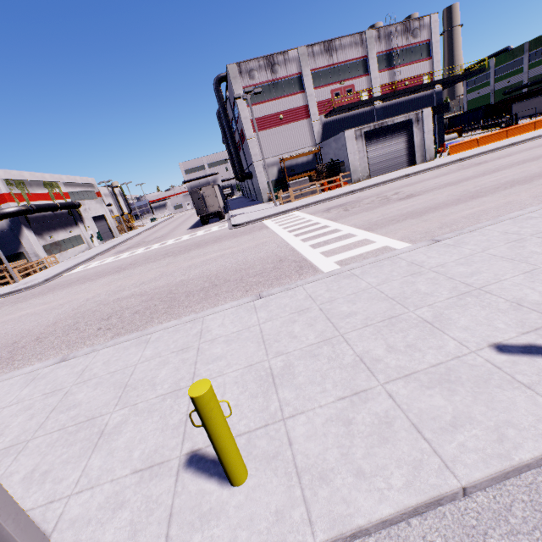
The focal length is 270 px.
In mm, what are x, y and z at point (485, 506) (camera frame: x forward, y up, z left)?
(2215, -1921, -1755)

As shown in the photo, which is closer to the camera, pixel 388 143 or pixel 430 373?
pixel 430 373

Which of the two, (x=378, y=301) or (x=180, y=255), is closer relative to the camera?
(x=378, y=301)

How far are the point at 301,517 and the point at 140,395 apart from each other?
330 centimetres

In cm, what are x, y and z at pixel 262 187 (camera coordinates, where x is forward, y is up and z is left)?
(3316, 1021, 109)

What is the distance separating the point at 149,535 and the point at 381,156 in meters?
30.6

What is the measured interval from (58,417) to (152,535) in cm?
319

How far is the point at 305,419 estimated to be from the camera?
325 cm

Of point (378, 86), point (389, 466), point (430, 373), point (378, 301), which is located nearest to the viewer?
point (389, 466)

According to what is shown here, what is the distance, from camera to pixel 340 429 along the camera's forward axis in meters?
3.01

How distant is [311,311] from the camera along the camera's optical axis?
5637 millimetres

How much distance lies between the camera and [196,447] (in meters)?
3.29

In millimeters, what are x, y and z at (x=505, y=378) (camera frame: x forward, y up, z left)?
(3057, -1218, -2641)

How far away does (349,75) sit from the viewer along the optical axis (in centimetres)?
3155

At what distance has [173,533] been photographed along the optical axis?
250 centimetres

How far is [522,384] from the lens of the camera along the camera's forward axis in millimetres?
2945

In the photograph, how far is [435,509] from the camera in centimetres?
228

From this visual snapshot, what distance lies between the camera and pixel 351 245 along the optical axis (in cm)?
990

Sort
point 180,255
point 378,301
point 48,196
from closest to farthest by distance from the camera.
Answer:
point 378,301 → point 180,255 → point 48,196

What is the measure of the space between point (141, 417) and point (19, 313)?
47.9 ft

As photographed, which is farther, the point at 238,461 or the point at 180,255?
the point at 180,255

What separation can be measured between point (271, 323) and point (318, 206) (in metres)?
17.1

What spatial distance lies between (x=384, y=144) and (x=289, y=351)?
28229 mm
